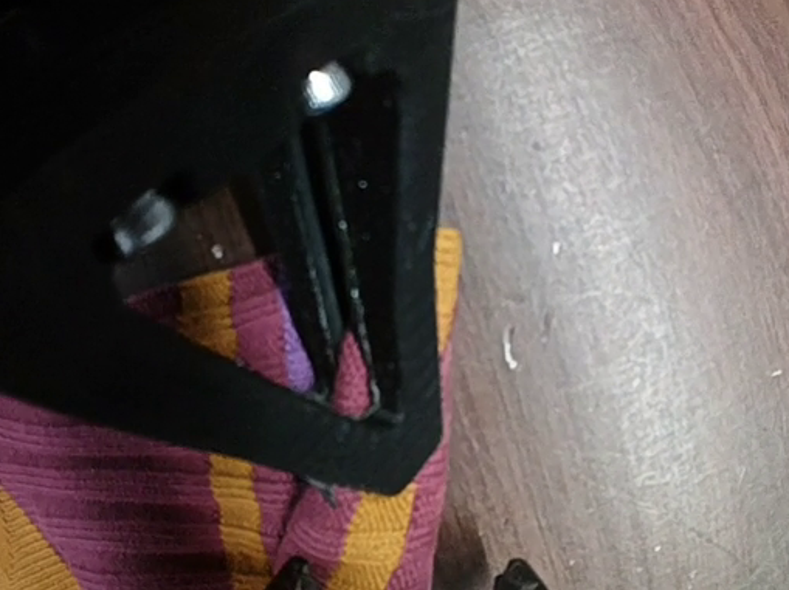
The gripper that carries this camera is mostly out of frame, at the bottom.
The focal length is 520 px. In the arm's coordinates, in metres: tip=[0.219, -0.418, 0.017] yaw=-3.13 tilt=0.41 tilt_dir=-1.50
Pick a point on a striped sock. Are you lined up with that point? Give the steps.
Striped sock: pixel (95, 502)
Where the gripper would land: (406, 584)
Offset right in the picture ≈ -0.065 m
Offset up in the picture ≈ 0.014 m
Picture right, in the arm's axes = (cos(yaw), sin(yaw)) = (cos(-3.13), sin(-3.13)) = (-1.000, -0.012)
Picture up, in the arm's axes = (-sin(yaw), cos(yaw)) = (0.012, -1.000)
Move = offset right × picture right + offset up × picture up = -0.065 × (-1.000, -0.012) + 0.014 × (0.012, -1.000) = (0.065, -0.013) m
Goal = tip + move = (0.219, -0.418) + (0.065, -0.013) = (0.284, -0.431) m
Length of the move = √(0.065² + (-0.013)²) = 0.066 m
Lined up (within 0.02 m)? 0.066 ≥ 0.02, so no
